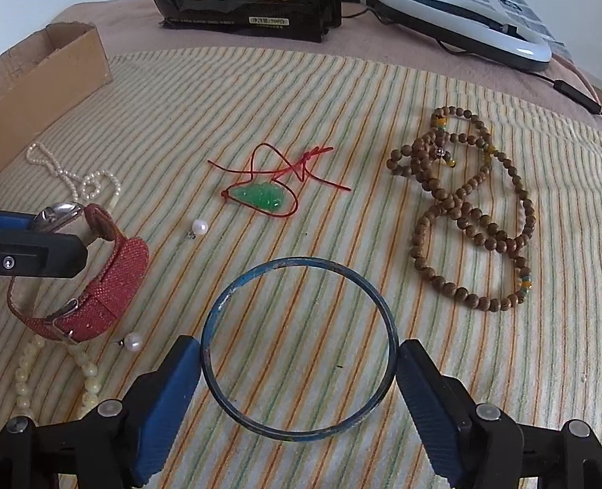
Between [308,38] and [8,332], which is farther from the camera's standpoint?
[308,38]

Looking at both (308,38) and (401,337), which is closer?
(401,337)

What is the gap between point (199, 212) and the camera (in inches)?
7.16

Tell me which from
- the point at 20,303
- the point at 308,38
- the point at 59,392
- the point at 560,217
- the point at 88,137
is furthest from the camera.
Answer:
the point at 308,38

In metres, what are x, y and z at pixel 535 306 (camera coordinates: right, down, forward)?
(0.124, 0.032, 0.149)

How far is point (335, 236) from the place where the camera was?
17.1cm

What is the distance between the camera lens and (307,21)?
0.296 metres

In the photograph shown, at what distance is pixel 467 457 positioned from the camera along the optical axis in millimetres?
61

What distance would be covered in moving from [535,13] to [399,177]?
0.899 metres

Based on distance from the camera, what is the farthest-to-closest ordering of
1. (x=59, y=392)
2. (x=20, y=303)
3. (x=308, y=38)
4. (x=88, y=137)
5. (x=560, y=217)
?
(x=308, y=38)
(x=88, y=137)
(x=560, y=217)
(x=59, y=392)
(x=20, y=303)

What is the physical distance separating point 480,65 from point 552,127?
0.378 ft

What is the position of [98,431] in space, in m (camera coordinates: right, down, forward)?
(-0.047, 0.043, 0.060)

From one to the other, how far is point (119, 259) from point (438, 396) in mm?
111

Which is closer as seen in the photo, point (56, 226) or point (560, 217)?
point (56, 226)

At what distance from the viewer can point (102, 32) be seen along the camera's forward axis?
38.9cm

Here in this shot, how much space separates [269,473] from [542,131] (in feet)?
1.017

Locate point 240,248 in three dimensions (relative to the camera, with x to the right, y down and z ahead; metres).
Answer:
(-0.030, 0.002, 0.169)

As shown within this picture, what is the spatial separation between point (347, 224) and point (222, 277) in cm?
6.8

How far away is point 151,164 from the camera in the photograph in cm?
20.3

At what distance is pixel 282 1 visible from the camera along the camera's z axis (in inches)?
11.23

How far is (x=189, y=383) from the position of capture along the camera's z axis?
0.320ft

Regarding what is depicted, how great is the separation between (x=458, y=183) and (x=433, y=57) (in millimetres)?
192

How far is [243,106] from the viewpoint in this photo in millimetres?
234
